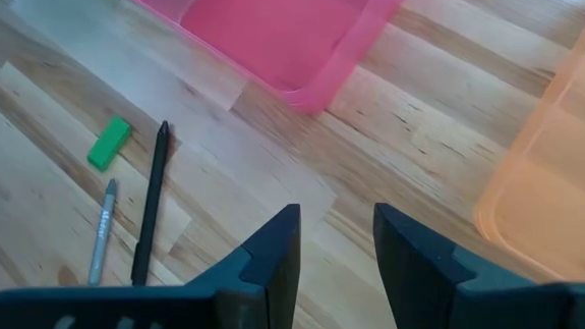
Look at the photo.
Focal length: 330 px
Distance and direction, both horizontal and vertical, from the gripper's aim to the pink bin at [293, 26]? Tell me briefly.
Answer: 2.6 centimetres left and 6.4 centimetres up.
Along the line the hand is pointing, how far ahead of the fingertips does the green eraser lie? Tell me briefly.
Answer: Estimated 18.8 centimetres.
How far do I shift left or right to line up with the green eraser? Answer in a sentence.
Answer: That's 18.5 centimetres left.
How far forward, along the gripper's axis, is the pink bin from the tips of the jaws? Answer in a sentence.
Answer: The pink bin is 21.4 centimetres ahead.
